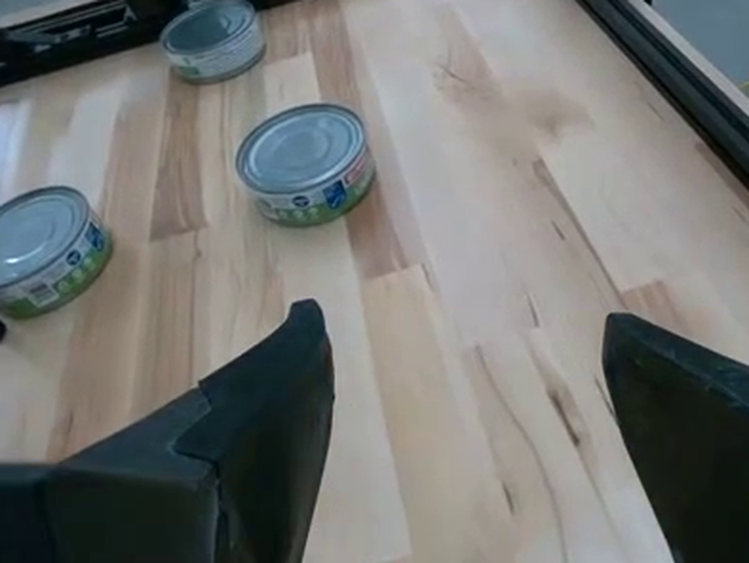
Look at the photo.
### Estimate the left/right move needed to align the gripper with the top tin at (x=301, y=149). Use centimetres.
Left: 8.5 centimetres

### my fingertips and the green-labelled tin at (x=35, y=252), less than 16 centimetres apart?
No

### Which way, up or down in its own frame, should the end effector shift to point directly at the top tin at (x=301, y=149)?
Down

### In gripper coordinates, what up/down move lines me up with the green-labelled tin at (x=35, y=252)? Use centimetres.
Down: 8.8 centimetres

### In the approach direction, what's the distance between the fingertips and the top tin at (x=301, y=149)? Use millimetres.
293 millimetres

